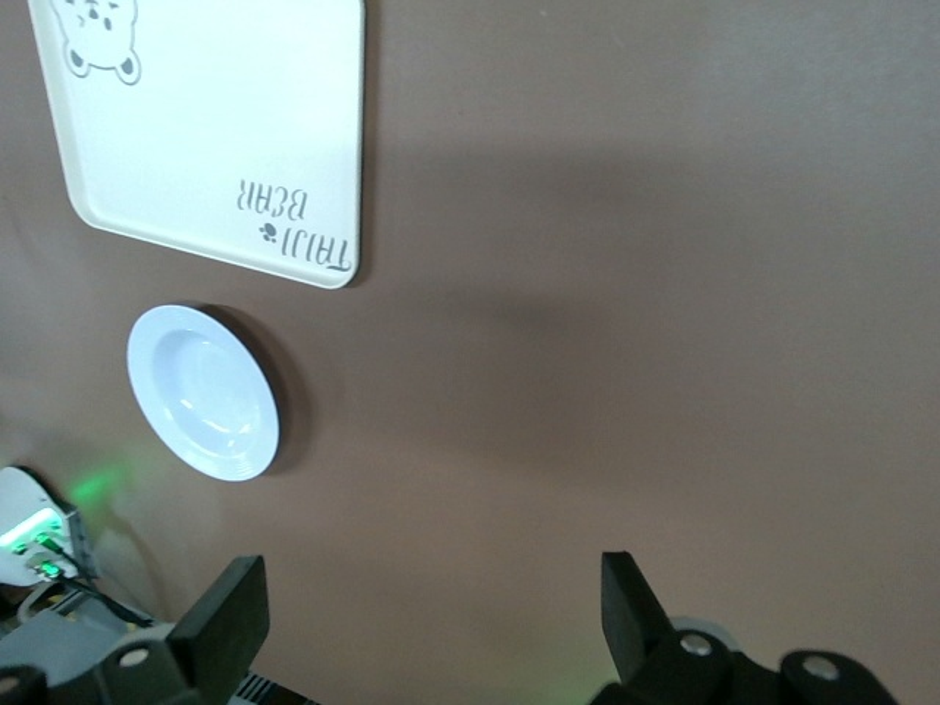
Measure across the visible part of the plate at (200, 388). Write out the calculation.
Real size ≈ 21.9 cm
Edges: (148, 311), (257, 475)
Size in pixels = √((257 - 148)² + (475 - 311)²) = 197 px
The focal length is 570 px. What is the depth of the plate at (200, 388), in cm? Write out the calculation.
Depth = focal length × real size / size in pixels = 570 × 21.9 / 197 = 63.4 cm
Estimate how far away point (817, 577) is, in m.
0.465
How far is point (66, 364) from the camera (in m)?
0.786
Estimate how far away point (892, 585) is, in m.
0.442
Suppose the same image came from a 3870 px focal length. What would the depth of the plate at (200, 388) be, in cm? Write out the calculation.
Depth = focal length × real size / size in pixels = 3870 × 21.9 / 197 = 430.2 cm
